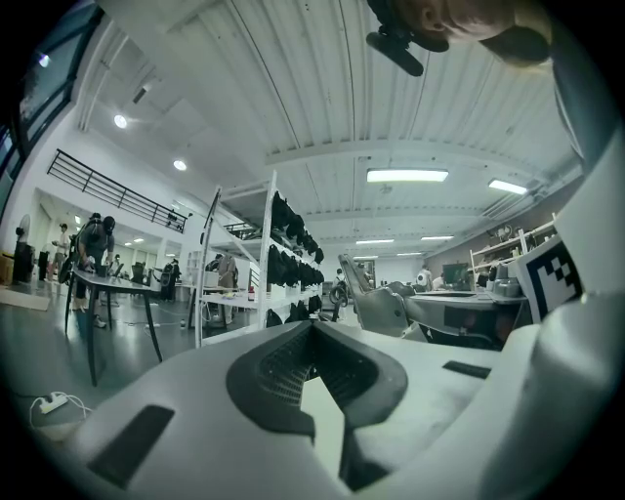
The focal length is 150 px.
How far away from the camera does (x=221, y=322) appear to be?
2.651m

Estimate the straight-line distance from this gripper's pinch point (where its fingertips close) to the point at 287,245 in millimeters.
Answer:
1686

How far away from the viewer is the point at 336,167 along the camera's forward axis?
2.199 meters

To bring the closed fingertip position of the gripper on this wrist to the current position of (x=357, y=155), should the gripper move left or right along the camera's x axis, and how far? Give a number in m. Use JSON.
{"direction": "right", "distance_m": 0.591}

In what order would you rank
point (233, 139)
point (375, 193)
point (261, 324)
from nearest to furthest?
1. point (261, 324)
2. point (233, 139)
3. point (375, 193)

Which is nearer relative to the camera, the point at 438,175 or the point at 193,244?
the point at 438,175

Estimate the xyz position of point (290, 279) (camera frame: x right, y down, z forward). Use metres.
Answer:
(-0.182, 0.256, 1.222)

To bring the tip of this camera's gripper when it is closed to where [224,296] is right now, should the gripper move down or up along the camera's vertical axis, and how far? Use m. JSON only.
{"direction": "down", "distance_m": 0.313}

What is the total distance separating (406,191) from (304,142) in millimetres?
2301

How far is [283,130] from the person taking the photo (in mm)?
1539

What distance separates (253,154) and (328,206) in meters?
2.109

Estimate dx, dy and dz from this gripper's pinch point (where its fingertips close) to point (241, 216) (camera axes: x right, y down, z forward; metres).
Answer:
(-0.793, -0.425, 1.428)

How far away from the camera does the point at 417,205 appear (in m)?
3.150

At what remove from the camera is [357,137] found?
161.6 cm

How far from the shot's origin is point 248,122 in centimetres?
137.3

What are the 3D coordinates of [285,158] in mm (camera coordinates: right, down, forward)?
(-365, -1258, 1838)

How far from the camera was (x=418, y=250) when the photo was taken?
14.464ft

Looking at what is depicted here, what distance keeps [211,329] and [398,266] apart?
579.9 cm

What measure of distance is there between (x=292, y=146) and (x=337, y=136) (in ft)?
2.068

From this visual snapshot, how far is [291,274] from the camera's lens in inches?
46.64

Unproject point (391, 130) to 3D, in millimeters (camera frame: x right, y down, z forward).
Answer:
(992, -1500, 1425)

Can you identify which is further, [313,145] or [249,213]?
[313,145]

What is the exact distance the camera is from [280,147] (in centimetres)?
181.2

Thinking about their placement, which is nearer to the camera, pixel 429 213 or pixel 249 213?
pixel 249 213

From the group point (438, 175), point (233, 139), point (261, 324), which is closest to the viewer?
point (261, 324)

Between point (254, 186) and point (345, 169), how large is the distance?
5.628ft

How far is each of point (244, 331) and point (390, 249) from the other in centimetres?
474.8
